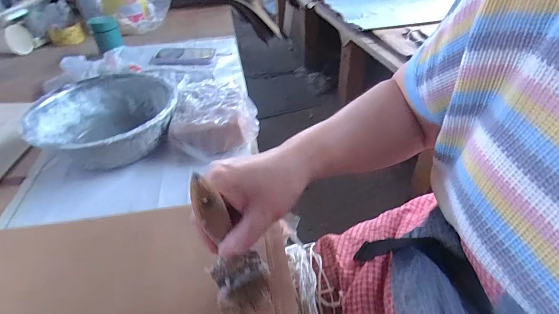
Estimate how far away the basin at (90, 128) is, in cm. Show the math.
Endpoints: (21, 125), (177, 102)
Physical span: about 26.2 cm
Apparent span = sqrt((177 - 21)^2 + (125 - 102)^2) = 158 px
Focal length: about 300 px
Depth = focal length * physical span / apparent span = 300 * 26.2 / 158 = 49.7 cm
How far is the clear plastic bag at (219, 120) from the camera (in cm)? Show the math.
Endpoints: (169, 123), (259, 123)
Physical span: about 15.3 cm
Apparent span = 259 - 169 = 90 px
Depth = focal length * physical span / apparent span = 300 * 15.3 / 90 = 51.0 cm
